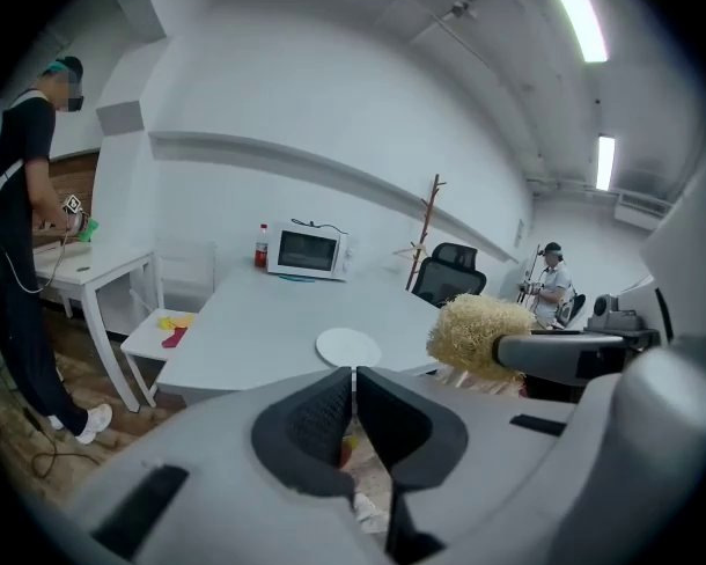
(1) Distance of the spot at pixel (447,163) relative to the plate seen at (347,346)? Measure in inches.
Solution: Somewhere around 75.2in.
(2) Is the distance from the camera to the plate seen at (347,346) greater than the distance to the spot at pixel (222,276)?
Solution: nope
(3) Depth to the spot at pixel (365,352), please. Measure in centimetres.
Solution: 39.3cm from the camera.
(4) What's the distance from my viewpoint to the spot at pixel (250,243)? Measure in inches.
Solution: It's about 42.7in away.
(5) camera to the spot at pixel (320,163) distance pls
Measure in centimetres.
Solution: Approximately 108.9cm.
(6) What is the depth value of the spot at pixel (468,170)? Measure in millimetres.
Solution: Maybe 1546mm.
